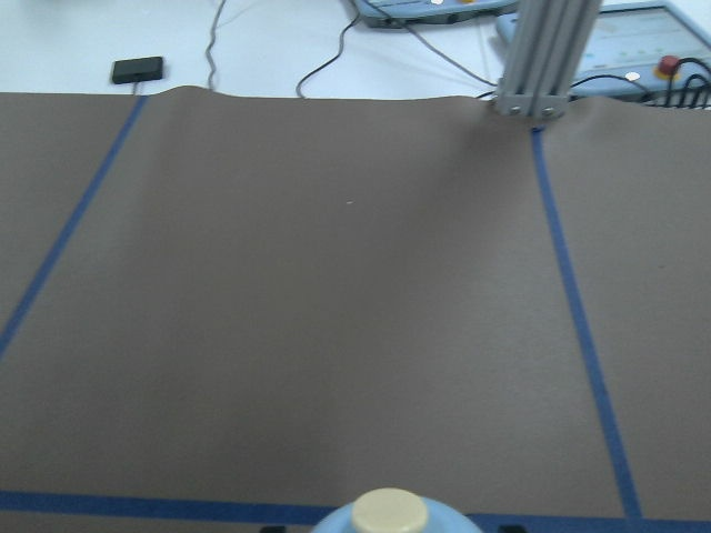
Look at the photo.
In camera coordinates, point x=256, y=50 has a depth of 79.7 centimetres.
Point x=69, y=345 has a depth from the camera of 35.1 centimetres.
The depth at point x=390, y=56 is 78.5 centimetres.
The estimated depth of point x=171, y=434 from the camera is 31.2 centimetres.
From the lens, point x=151, y=106 is about 52.5 centimetres away.
The image puts point x=64, y=219 at a depth of 42.6 centimetres.
Measured in 3D, the distance from point x=459, y=218 to point x=151, y=106 is 33.3 centimetres.
